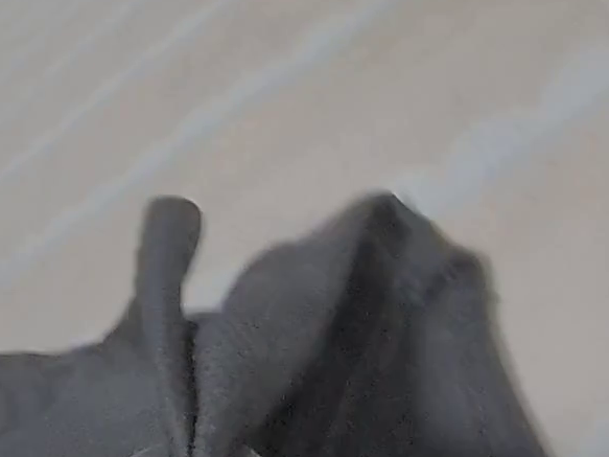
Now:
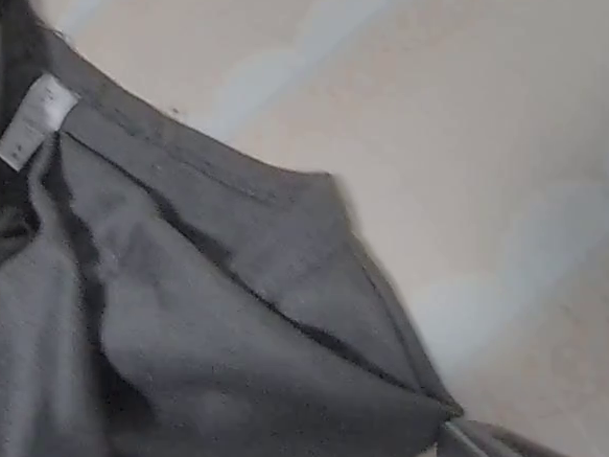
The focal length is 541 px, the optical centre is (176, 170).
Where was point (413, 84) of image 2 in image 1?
out of view
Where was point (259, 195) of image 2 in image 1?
out of view
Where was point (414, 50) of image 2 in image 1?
out of view
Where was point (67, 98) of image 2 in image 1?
out of view
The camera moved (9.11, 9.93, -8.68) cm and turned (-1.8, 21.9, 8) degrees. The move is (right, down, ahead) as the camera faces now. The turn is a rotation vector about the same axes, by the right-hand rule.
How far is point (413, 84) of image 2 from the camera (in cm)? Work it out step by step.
Same point in image 1: out of view, so can't triangulate
Depth by eye ≈ 11.9 cm
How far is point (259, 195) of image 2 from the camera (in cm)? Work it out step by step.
Same point in image 1: out of view, so can't triangulate
Depth by eye ≈ 12.2 cm
